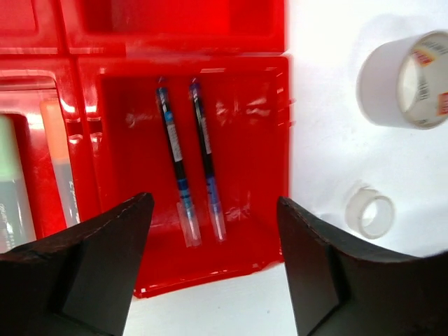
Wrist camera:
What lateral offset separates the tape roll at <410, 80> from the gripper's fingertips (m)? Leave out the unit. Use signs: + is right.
0.200
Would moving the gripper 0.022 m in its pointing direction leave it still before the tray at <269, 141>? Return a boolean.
true
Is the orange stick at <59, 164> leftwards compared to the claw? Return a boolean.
true
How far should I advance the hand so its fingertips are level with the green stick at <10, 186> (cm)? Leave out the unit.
3.0
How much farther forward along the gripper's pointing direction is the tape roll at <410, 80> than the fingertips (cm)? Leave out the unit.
17.4
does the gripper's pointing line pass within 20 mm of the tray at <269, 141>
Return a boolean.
false
